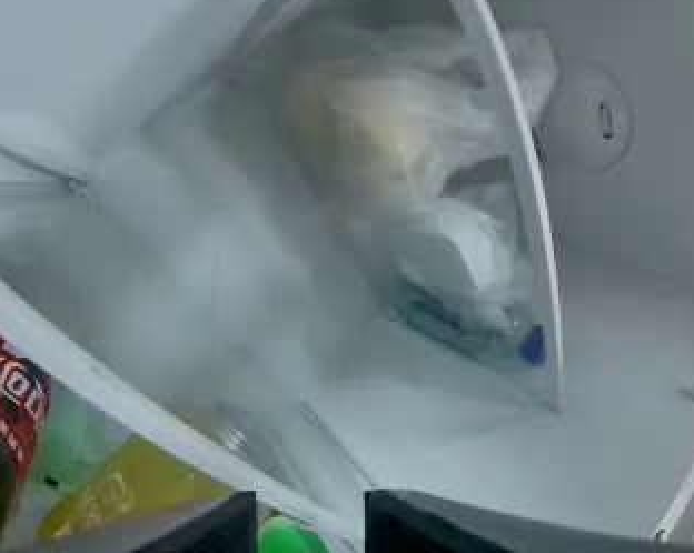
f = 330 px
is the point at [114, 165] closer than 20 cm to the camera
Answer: no
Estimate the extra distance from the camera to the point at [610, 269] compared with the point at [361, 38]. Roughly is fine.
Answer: 9 cm
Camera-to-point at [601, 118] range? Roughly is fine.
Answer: 28 cm
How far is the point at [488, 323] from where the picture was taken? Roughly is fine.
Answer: 33 cm
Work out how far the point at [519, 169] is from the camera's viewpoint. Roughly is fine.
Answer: 17 cm
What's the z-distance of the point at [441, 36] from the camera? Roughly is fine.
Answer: 27 cm
